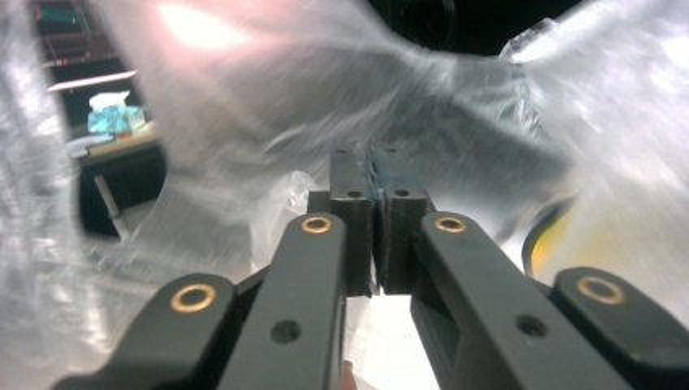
A string stretched from the point at column 95, row 122 to the point at column 402, row 23 would measure one thousand seventy-three millimetres.
The depth at the point at column 54, row 60 is one thousand one hundred eighteen millimetres.
A string stretched from the point at column 116, row 132 to the point at column 64, row 77 would measure three hundred twenty-six millimetres.
The z-distance from the camera to the point at column 476, row 18 is one thousand one hundred forty-eight millimetres.
Seen from the camera, of the point at column 116, row 132 and the point at column 407, row 25 the further one is the point at column 407, row 25.
The range from the camera to the point at column 95, row 122 is one thousand forty-two millimetres.
The camera sees the point at column 64, row 77 at a depth of one thousand one hundred forty-two millimetres.
The estimated depth of the point at column 402, row 23 from the camera is one thousand two hundred ninety millimetres.
